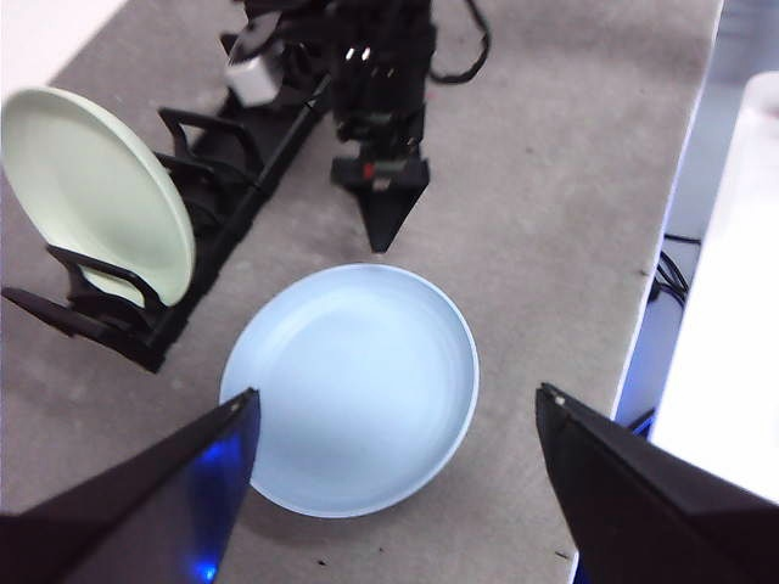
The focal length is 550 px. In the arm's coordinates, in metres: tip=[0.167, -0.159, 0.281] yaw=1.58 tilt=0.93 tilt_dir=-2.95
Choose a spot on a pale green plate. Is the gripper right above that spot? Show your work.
Pale green plate: at (91, 183)
Going straight down, the gripper lands at: (497, 551)
Error right in the picture ≈ -0.303 m
Error up in the picture ≈ 0.279 m
Picture right, in the arm's axes = (cos(yaw), sin(yaw)) = (cos(1.58), sin(1.58)) = (-0.009, 1.000)
Picture up, in the arm's axes = (-sin(yaw), cos(yaw)) = (-1.000, -0.009)
Move = error right × picture right + error up × picture up = -0.303 × (-0.009, 1.000) + 0.279 × (-1.000, -0.009) = (-0.276, -0.306) m
New position = tip + move = (0.167, -0.159) + (-0.276, -0.306) = (-0.109, -0.465) m
Distance to move = √((-0.276)² + (-0.306)²) = 0.412 m
Lined up (within 0.02 m)? 0.412 ≥ 0.02, so no
